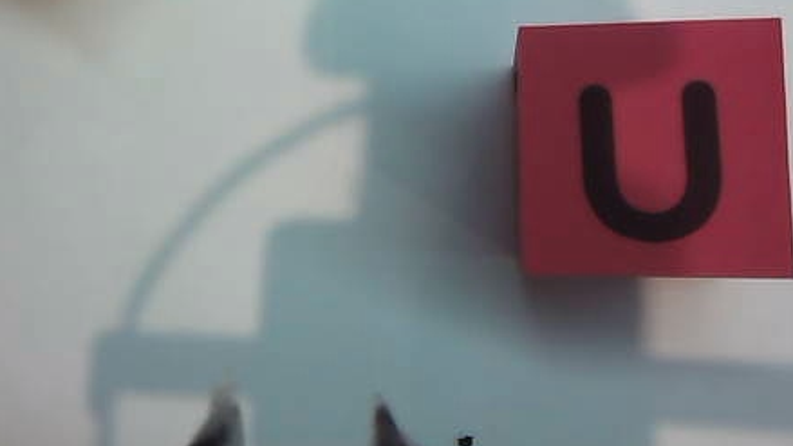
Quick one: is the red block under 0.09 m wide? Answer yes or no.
Yes

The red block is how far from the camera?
0.163 m

